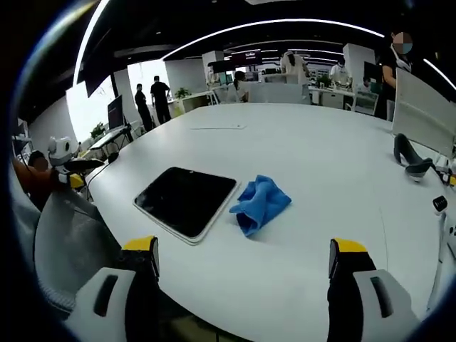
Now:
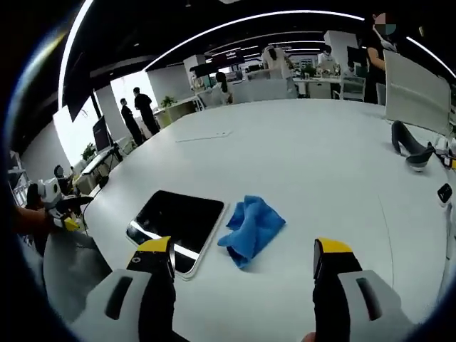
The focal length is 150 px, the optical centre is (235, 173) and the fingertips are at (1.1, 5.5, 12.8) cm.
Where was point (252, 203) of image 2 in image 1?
[263, 181]
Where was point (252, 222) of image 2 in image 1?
[263, 195]
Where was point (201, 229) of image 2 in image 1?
[212, 202]
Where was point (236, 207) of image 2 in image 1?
[248, 184]
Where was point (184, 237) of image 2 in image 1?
[194, 208]
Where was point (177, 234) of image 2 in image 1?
[186, 205]
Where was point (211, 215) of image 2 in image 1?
[223, 191]
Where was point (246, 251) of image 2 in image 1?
[257, 217]
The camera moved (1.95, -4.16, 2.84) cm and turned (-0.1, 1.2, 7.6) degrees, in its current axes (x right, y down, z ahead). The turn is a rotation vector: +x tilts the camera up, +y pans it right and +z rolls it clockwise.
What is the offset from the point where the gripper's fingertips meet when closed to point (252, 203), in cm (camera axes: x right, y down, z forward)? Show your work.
Match in image 1: (263, 181)
Lens distortion: small
With the camera's turn undone = (263, 181) rotated by (0.1, -1.2, -7.6) degrees = (261, 177)
Parallax in y = 177 - 203 = -26 px
Pixels from centre = 177 - 173 = 4 px
Depth = (focal length * move down - pixels from centre * move ahead) / parallax = (150 * (-4.16) - 4 * 2.84) / (-26) = (-624 - 11.36) / (-26) = -635.36 / (-26) = 24.4 cm
Right of the camera = (x - centre x) * depth / focal length = (252 - 235) * 24.4 / 150 = 2.8 cm
Down from the camera = (y - centre y) * depth / focal length = (203 - 173) * 24.4 / 150 = 4.9 cm
From the fingertips = (right, down, depth) - fingertips = (2.8, 4.9, 24.4) - (1.1, 5.5, 12.8) = (1.7, -0.6, 11.6) cm
Is that point where the fingertips would close? no
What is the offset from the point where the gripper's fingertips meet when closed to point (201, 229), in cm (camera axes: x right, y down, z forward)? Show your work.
Match in image 1: (212, 202)
Lens distortion: too large to triangulate
Estimated depth ~ 24.8 cm
Right of the camera ~ -5.9 cm
Down from the camera ~ 10.0 cm
From the fingertips = (right, down, depth) - fingertips = (-5.9, 10.0, 24.8) - (1.1, 5.5, 12.8) = (-7.0, 4.5, 12.0) cm
Is that point where the fingertips would close? no
